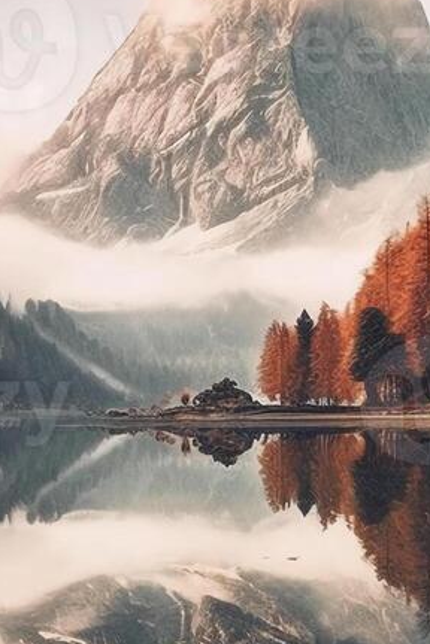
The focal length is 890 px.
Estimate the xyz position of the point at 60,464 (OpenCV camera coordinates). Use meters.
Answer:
(-5.84, 5.48, 34.08)

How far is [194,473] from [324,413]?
51509 millimetres

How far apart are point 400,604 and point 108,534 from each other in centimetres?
713

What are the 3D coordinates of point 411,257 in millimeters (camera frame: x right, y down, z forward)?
(15905, -5144, 71869)

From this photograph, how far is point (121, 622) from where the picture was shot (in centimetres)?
854

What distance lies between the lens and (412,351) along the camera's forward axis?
69.9m

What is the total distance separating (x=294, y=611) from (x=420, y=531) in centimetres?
525

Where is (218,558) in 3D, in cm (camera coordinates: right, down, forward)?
(5, 329, 1211)

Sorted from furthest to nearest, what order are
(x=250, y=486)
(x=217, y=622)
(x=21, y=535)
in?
(x=250, y=486) > (x=21, y=535) > (x=217, y=622)

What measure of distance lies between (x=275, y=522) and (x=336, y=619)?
7133 mm

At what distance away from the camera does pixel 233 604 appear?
358 inches

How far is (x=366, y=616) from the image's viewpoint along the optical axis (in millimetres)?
8395

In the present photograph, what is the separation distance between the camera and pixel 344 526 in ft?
47.1

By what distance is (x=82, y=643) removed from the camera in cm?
783

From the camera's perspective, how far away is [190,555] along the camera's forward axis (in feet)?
40.8

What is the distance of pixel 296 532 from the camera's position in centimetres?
1408

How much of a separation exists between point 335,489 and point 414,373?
51728 millimetres

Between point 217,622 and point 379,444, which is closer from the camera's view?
point 217,622

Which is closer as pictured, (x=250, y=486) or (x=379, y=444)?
(x=250, y=486)

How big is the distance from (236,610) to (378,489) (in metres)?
11.4

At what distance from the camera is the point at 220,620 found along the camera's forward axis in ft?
27.5

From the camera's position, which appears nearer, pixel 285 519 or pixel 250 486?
pixel 285 519

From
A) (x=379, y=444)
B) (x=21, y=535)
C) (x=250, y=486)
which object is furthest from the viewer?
(x=379, y=444)
